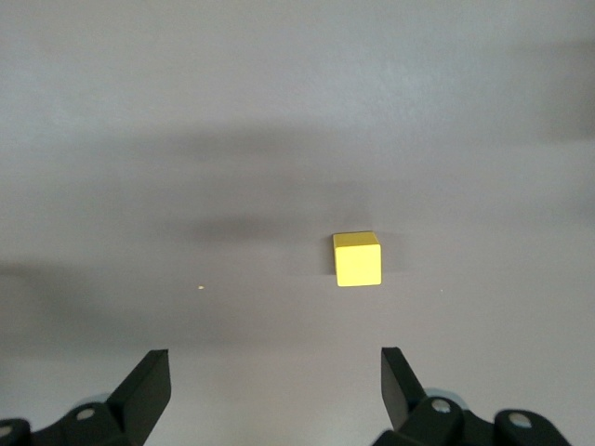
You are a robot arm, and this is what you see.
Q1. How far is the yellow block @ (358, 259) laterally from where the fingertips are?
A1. right: 79 mm

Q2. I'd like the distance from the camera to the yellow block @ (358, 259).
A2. 404 mm

